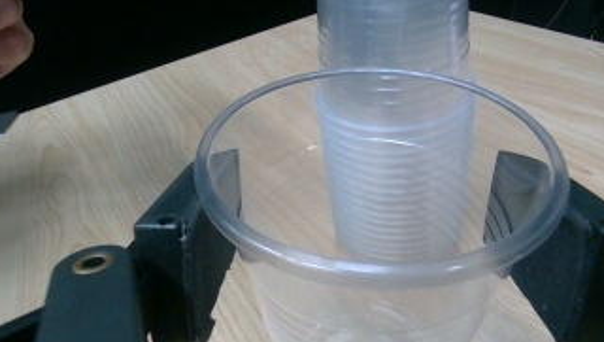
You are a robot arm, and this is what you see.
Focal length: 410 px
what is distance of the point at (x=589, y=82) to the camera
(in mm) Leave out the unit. 326
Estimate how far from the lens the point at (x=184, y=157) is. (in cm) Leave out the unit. 32.6
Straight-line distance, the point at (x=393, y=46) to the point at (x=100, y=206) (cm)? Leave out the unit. 23.8
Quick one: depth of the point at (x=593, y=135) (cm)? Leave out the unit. 27.3
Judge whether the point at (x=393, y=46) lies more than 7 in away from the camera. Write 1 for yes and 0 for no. 0
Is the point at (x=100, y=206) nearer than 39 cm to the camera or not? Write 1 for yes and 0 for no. 1
